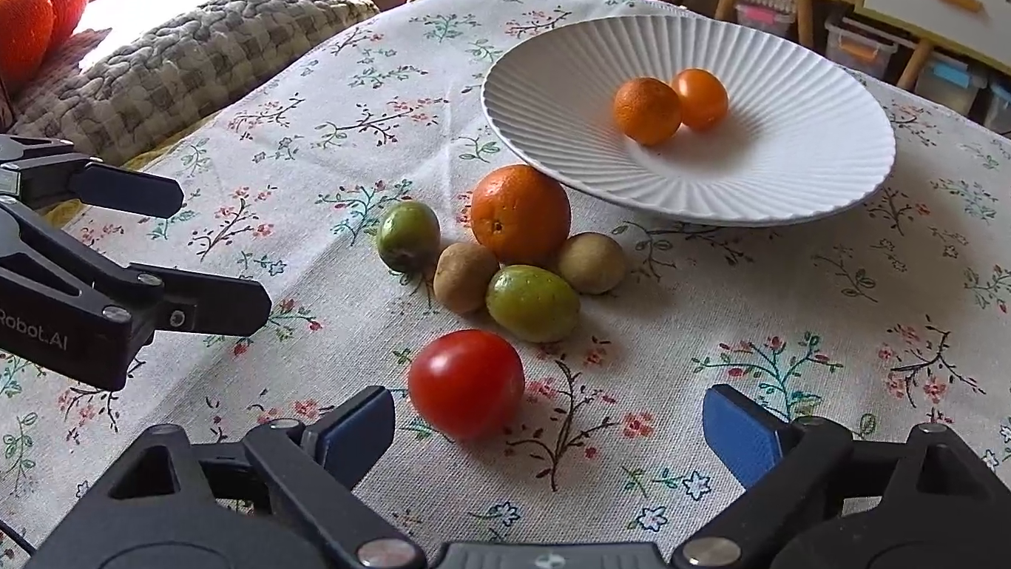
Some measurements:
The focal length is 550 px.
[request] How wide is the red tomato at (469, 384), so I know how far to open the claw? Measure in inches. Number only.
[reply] 1.4
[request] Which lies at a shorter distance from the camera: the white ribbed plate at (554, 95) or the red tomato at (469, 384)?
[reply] red tomato
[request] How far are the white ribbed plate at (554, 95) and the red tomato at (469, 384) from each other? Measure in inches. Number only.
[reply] 7.2
